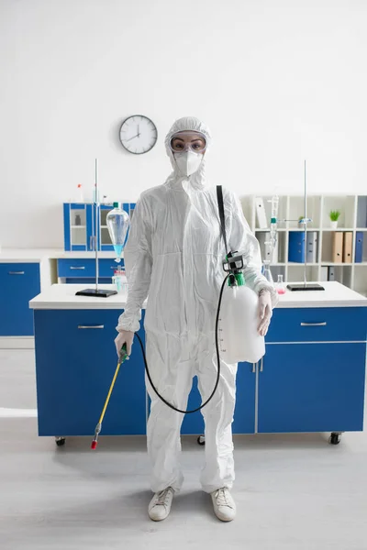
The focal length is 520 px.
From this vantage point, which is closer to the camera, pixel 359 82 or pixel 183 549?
pixel 183 549

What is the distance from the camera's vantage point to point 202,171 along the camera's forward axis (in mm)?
1898

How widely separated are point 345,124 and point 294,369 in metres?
3.15

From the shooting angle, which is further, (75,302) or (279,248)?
(279,248)

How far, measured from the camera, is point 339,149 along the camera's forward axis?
481cm

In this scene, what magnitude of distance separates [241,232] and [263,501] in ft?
3.54

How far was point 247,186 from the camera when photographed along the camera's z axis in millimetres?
4789

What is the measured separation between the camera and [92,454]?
2.47m

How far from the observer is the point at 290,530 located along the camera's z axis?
1879mm

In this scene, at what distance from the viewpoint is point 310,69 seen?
4.71 m

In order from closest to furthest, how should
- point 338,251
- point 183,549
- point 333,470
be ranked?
point 183,549
point 333,470
point 338,251

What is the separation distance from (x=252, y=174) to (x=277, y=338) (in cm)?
268

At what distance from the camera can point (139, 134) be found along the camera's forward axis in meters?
4.71

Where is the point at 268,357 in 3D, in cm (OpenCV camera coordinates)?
(40, 39, 242)

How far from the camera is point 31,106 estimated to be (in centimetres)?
466

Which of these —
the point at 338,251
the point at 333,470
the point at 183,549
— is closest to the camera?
the point at 183,549

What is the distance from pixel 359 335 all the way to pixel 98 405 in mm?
1273

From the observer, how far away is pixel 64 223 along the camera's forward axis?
4363mm

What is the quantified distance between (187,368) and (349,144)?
11.9ft

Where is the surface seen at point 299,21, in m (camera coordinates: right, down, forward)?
(1.05, -2.30, 4.66)

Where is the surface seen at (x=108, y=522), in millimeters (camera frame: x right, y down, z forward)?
(-280, 931, 1933)

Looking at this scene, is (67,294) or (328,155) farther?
(328,155)

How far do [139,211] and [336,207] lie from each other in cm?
330
